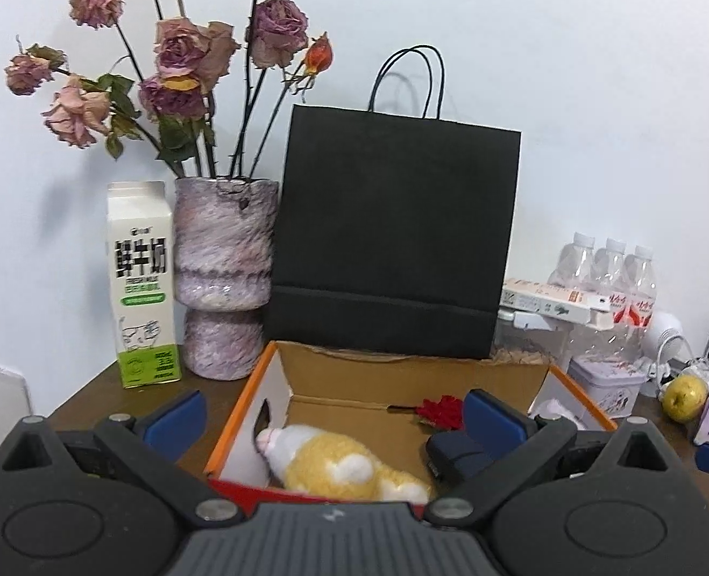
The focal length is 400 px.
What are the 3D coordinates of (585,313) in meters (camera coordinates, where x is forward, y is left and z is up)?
(0.404, -0.264, -0.028)

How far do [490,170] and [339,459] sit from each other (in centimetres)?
32.2

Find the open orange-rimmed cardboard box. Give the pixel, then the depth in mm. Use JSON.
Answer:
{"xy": [252, 404], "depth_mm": 310}

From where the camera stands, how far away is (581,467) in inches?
3.19

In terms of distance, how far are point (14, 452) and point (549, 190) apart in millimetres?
602

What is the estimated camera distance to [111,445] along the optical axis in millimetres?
73

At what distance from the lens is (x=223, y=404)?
0.413 m

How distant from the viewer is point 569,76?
47.0 centimetres

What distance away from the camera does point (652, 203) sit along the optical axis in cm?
50.7

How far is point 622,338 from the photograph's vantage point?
508 millimetres

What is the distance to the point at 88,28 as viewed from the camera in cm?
45.4

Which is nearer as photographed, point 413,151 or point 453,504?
point 453,504

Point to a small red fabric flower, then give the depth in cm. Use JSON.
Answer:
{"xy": [438, 412], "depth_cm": 39.0}

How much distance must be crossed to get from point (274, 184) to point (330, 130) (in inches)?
3.43

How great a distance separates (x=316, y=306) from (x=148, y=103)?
27.6 centimetres

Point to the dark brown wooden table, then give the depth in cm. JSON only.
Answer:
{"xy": [84, 412], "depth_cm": 34.3}

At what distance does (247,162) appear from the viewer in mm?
511

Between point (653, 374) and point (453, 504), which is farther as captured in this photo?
point (653, 374)

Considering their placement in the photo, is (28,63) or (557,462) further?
(28,63)

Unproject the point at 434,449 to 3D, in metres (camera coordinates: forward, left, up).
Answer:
(0.335, -0.073, -0.145)
